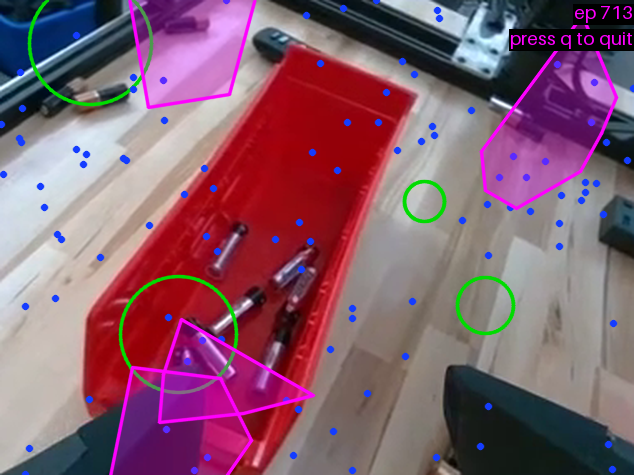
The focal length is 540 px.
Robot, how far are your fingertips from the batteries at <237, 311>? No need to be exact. 252 mm
